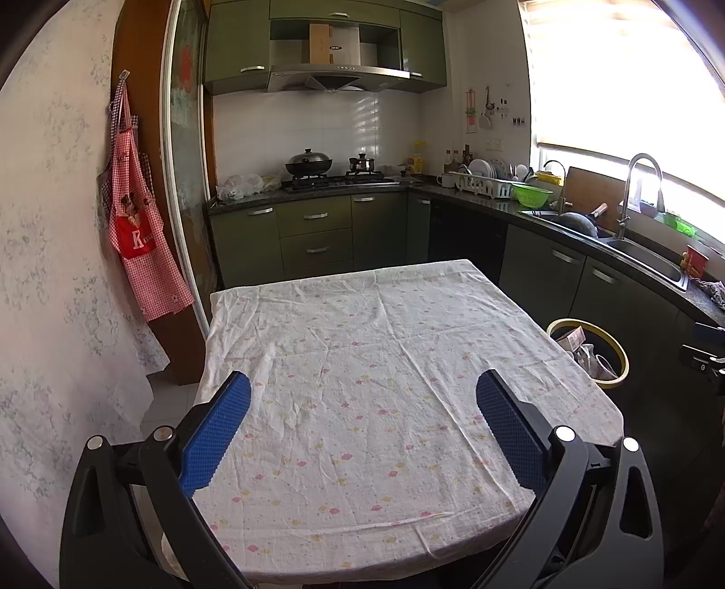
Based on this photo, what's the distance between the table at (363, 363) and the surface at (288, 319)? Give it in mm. 183 millimeters
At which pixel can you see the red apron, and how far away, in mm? (136, 226), 759 millimeters
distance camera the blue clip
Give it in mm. The camera can't see the blue clip from here.
